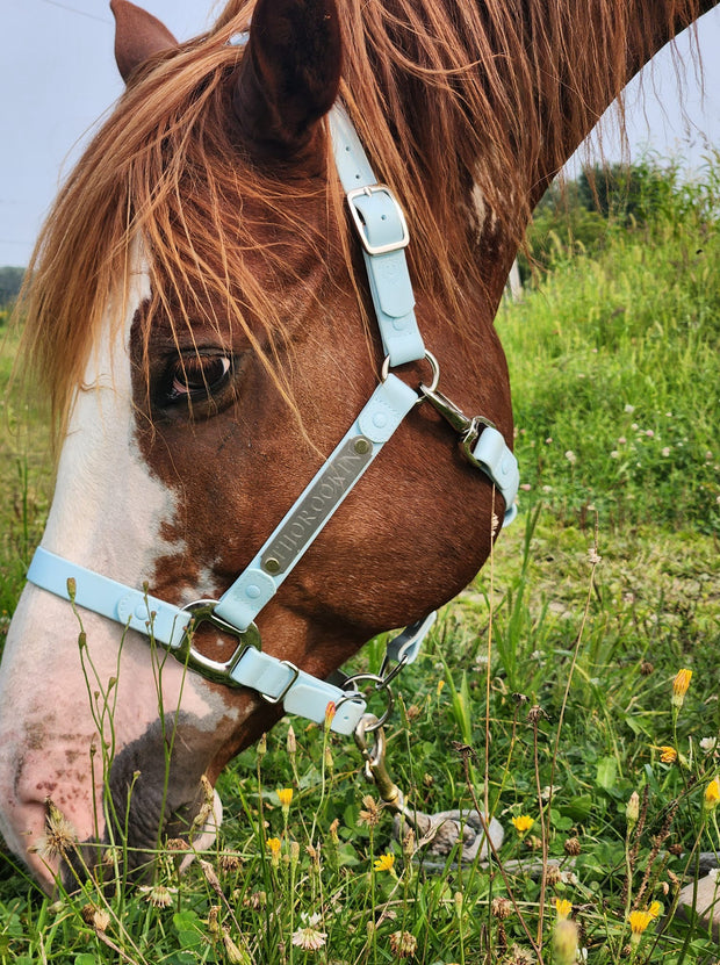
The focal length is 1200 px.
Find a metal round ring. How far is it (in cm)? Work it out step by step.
Pixel: (432, 367)
Endpoints: (380, 369), (439, 373)
Size in the image = √((439 − 380)² + (373 − 369)²) = 59 px
True size ≈ 4.0 cm
Distance from the camera = focal length × true size / size in the image = 1200 × 4.0 / 59 = 81.4 cm
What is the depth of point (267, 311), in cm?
75.8
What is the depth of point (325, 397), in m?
0.781
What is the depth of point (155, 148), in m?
0.762
